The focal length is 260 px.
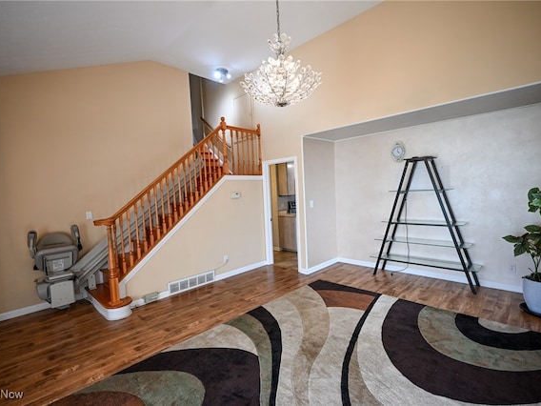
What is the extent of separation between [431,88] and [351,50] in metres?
1.39

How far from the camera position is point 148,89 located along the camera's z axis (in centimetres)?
497

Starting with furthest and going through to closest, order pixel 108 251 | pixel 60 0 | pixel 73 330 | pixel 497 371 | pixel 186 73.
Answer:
pixel 186 73 > pixel 108 251 > pixel 73 330 > pixel 60 0 > pixel 497 371

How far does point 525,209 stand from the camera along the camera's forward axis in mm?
3351

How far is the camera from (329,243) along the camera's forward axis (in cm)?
520

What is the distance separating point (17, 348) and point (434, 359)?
168 inches

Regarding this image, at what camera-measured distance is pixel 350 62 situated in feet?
12.9

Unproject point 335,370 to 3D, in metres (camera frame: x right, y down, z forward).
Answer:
(0.56, 1.42, 2.17)

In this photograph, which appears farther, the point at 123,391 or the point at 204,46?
the point at 204,46

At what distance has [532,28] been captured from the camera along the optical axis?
253 cm

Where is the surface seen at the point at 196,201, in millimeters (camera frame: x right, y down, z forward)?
(-1254, -21, 4401)

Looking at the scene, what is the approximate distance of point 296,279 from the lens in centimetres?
444

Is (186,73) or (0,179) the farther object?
(186,73)

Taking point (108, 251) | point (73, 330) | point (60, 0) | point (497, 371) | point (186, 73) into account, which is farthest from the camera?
point (186, 73)

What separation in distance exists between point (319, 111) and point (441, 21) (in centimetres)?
189

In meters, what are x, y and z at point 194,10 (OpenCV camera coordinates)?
(-1.02, -2.60, 3.50)

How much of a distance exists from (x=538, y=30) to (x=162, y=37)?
474 cm

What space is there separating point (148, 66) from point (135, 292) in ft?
13.5

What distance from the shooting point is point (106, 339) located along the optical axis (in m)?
2.90

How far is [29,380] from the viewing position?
2319 mm

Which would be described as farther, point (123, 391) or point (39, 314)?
point (39, 314)

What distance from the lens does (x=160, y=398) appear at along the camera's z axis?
1994 millimetres

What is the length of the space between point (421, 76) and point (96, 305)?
543 centimetres
